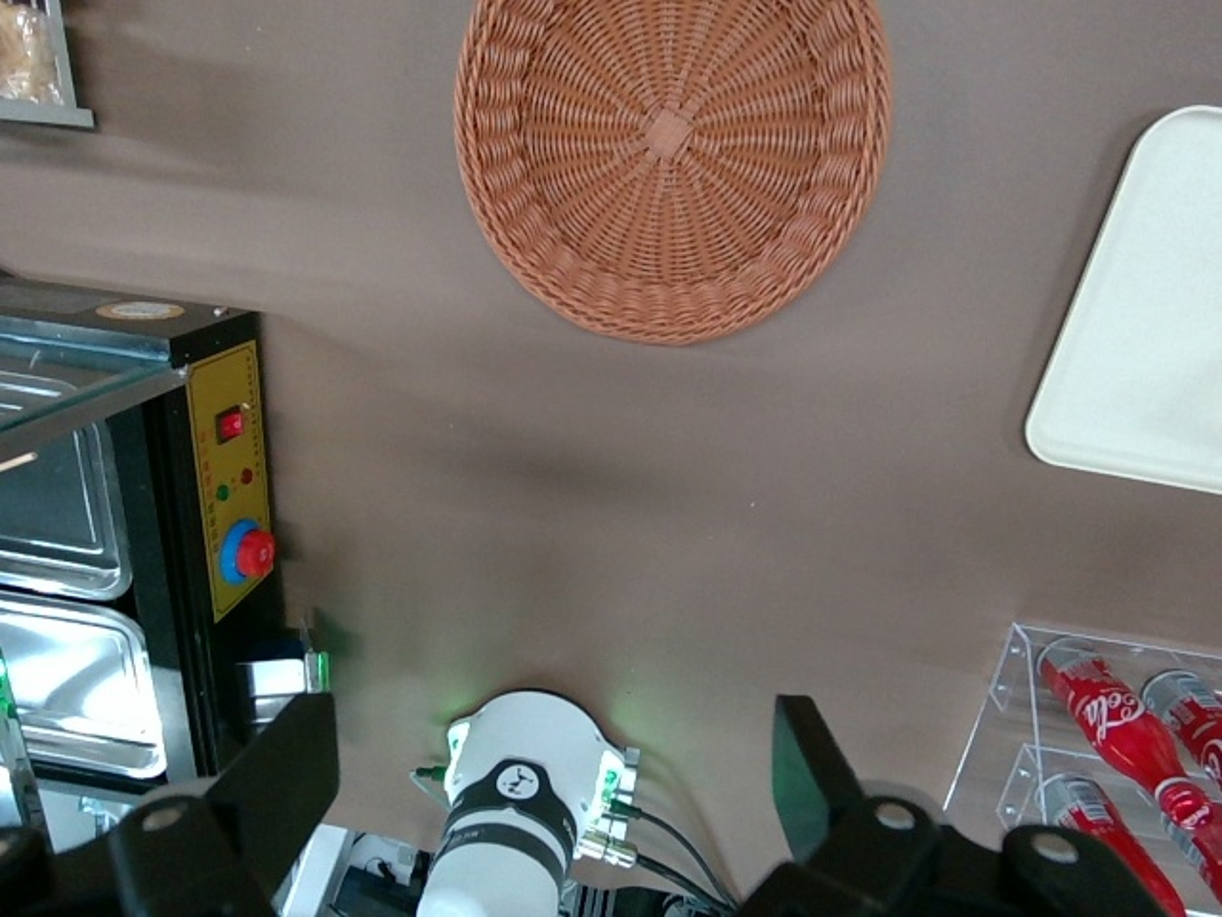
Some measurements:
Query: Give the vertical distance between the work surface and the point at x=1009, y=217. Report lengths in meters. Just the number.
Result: 0.000
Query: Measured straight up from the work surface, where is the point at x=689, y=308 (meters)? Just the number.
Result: 0.034
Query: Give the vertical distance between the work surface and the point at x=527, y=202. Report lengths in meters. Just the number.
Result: 0.023
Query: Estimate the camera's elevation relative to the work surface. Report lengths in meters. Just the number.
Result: 0.602
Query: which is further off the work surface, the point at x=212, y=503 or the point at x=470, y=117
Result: point at x=212, y=503
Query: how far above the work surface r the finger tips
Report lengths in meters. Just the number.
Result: 0.474
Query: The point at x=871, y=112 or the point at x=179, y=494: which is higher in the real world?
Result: point at x=179, y=494
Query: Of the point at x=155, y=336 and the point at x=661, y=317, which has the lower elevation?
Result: point at x=661, y=317
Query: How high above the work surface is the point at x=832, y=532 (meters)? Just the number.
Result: 0.000
